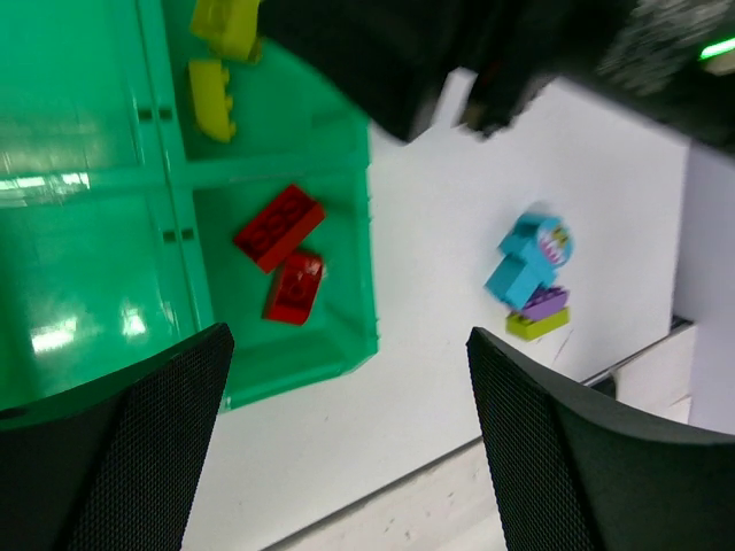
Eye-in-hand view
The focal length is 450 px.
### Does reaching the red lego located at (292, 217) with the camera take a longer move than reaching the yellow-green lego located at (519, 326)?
no

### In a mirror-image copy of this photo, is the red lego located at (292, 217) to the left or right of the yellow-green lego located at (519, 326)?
right

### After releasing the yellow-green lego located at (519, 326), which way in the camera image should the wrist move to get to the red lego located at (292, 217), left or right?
left

